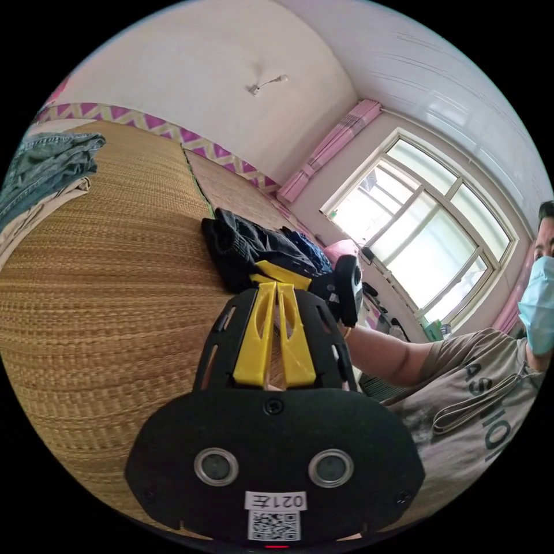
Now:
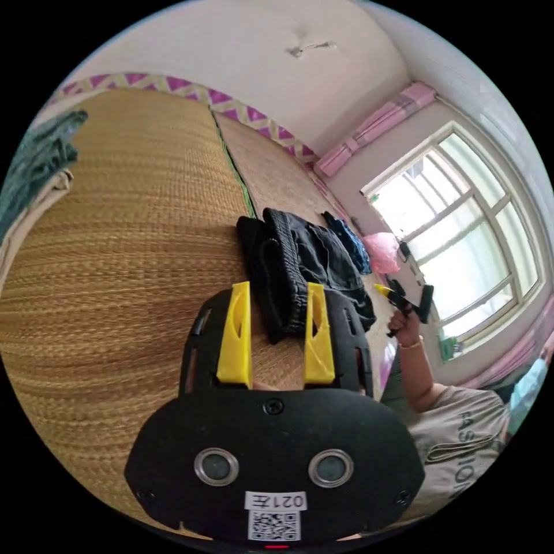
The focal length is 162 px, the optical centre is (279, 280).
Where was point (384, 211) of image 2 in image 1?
[343, 224]
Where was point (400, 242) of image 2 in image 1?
[361, 247]
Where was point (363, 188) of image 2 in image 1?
[322, 208]
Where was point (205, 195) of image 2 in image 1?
[177, 209]
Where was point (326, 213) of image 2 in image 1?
[284, 227]
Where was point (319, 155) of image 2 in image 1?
[281, 184]
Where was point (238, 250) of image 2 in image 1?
[202, 238]
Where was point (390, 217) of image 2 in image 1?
[351, 229]
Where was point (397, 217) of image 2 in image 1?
[357, 227]
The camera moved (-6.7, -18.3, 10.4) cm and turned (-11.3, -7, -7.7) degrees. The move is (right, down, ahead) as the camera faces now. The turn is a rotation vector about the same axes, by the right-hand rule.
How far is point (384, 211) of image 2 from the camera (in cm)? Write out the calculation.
Match in image 1: (343, 224)
Lens distortion: too large to triangulate
Depth by eye ~ 208.7 cm
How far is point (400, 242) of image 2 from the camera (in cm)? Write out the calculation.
Match in image 1: (361, 247)
Lens distortion: too large to triangulate
Depth by eye ~ 185.4 cm
